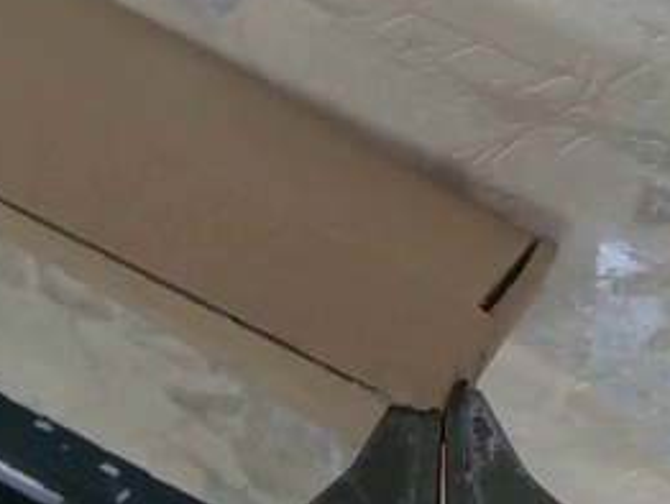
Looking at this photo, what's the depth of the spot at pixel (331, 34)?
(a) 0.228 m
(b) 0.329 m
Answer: a
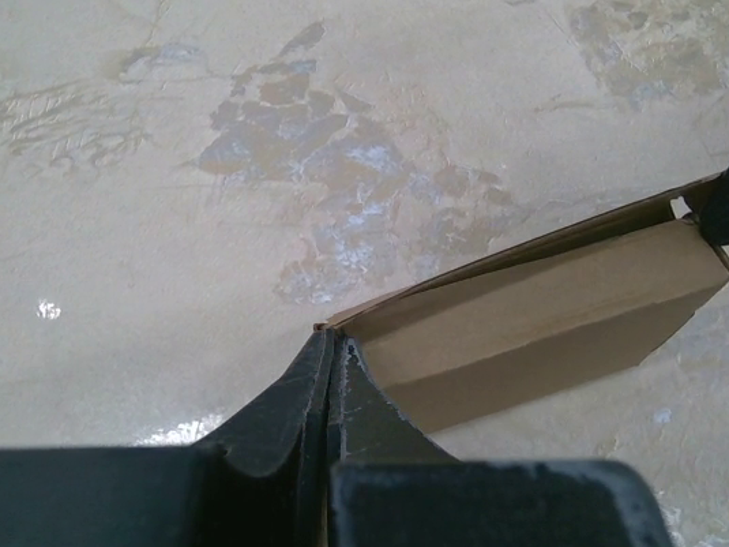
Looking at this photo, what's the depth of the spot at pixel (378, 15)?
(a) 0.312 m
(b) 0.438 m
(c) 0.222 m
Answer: a
